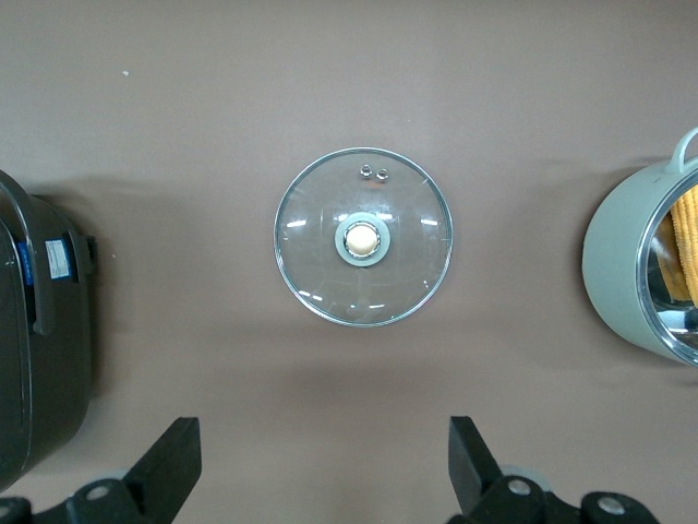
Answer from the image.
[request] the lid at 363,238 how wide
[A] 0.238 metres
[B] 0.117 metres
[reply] [A]
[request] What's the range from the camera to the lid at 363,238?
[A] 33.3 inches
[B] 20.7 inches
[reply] [B]
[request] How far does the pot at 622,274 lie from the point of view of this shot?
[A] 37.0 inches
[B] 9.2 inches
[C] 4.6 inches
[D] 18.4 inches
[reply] [D]
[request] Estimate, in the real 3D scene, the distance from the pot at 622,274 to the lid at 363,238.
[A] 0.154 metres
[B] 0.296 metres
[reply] [B]
